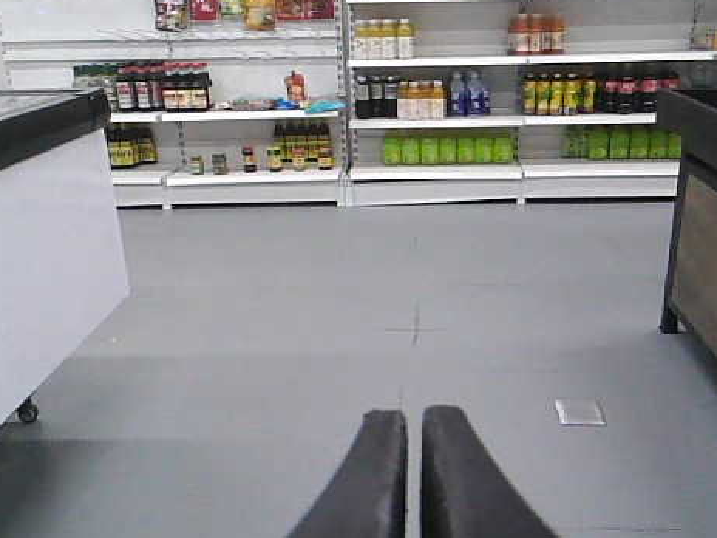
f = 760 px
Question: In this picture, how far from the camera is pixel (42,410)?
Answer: 210.0 cm from the camera.

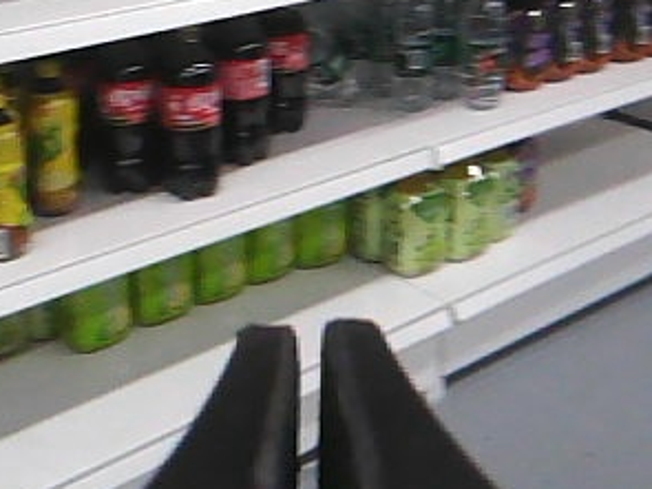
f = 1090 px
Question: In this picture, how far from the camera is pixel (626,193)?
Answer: 210.6 cm from the camera.

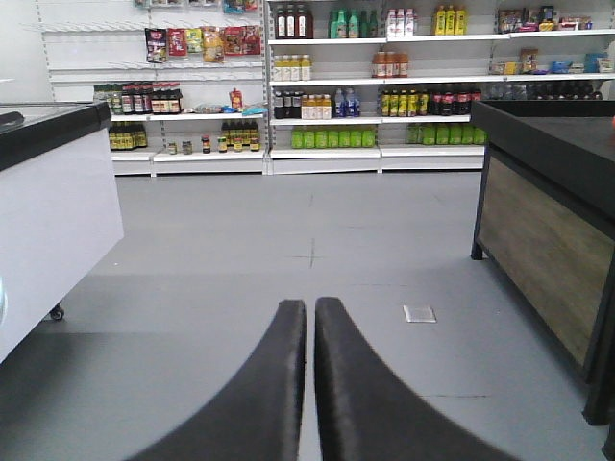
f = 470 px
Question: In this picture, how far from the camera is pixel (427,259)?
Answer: 231.8 cm from the camera.

